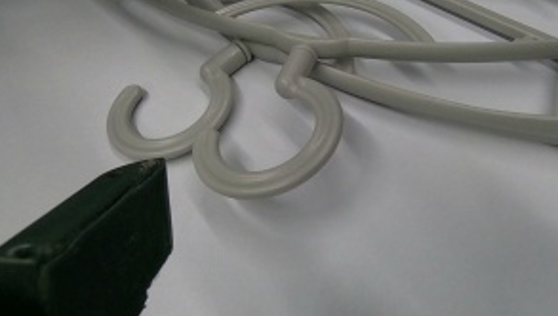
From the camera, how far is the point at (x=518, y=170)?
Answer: 168 mm
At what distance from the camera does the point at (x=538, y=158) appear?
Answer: 169 mm
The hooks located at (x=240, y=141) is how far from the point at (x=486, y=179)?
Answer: 113 mm
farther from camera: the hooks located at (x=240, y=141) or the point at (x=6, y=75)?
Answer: the point at (x=6, y=75)
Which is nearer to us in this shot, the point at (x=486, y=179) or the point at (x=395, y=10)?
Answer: the point at (x=486, y=179)
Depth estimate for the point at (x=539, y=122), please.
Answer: 168 mm
